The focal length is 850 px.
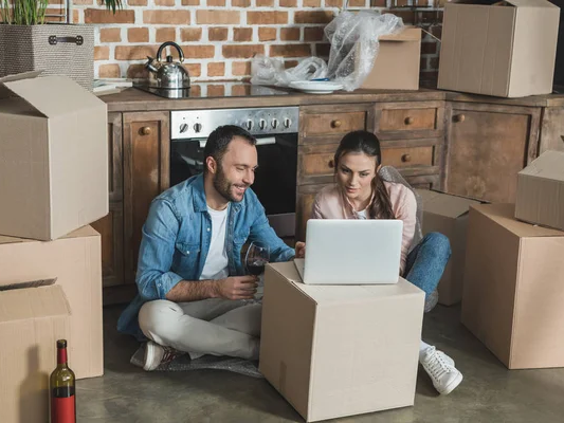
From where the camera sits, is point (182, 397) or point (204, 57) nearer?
point (182, 397)

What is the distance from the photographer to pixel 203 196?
9.78 ft

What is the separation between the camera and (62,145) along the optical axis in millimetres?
2583

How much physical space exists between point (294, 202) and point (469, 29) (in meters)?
1.13

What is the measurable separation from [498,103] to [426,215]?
688 millimetres

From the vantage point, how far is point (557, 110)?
3.85 m

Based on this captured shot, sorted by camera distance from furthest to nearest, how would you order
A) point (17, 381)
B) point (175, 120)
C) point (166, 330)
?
point (175, 120) > point (166, 330) > point (17, 381)

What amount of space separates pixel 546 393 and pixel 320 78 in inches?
69.3

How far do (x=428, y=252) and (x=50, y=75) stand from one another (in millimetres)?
1435

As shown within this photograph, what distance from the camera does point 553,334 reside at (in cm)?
295

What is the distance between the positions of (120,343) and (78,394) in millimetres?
425

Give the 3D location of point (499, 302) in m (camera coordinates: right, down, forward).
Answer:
(0.77, 0.32, 3.00)

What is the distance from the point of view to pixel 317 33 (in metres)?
4.23

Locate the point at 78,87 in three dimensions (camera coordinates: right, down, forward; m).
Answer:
(-0.67, -0.41, 2.83)

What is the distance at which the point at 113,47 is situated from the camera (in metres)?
3.77

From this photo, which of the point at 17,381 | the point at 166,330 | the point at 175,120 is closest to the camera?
the point at 17,381

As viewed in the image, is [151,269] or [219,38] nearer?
[151,269]

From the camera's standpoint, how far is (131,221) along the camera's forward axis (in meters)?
3.40

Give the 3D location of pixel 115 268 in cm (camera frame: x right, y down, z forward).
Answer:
(-66, 23, 342)

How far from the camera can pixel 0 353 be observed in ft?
7.65

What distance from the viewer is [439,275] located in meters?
3.04

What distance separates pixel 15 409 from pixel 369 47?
2.28m
